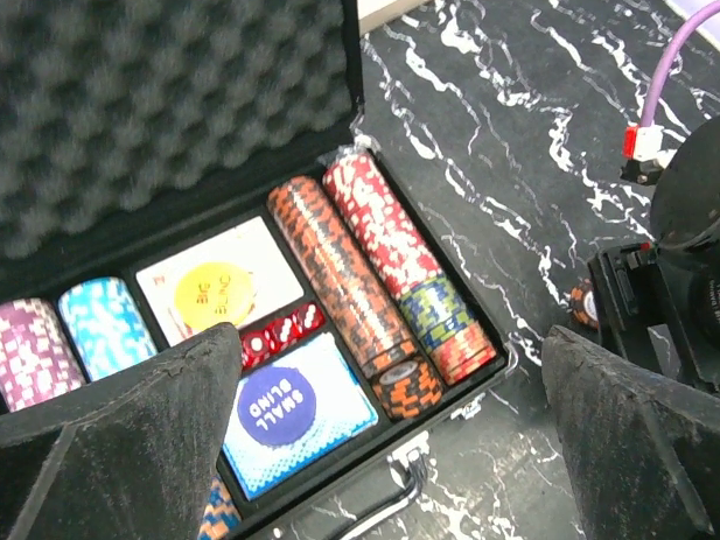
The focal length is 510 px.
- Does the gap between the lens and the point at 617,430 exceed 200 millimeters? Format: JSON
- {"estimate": false}
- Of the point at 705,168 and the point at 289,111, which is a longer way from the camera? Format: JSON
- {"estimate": "point at 289,111"}
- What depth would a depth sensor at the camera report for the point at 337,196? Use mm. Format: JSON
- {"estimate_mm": 361}
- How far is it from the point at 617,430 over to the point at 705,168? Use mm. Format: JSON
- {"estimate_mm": 138}
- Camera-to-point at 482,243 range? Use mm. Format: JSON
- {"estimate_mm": 400}
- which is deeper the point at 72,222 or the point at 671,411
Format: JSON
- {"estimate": "point at 72,222"}
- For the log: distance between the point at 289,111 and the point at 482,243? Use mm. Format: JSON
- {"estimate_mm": 177}
